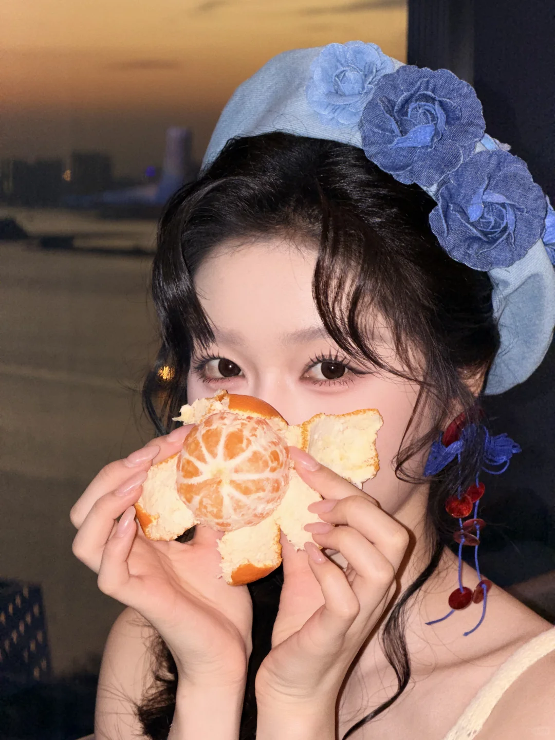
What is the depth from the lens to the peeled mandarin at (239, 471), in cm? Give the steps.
Opposite edges: (229, 411), (229, 531)
Physical span across the line of sight ≈ 6.3 cm
Span in the image = 531 - 411 = 120 px
Focal length ≈ 2140 px
Depth = focal length * physical span / span in the image = 2140 * 6.3 / 120 = 112.3 cm
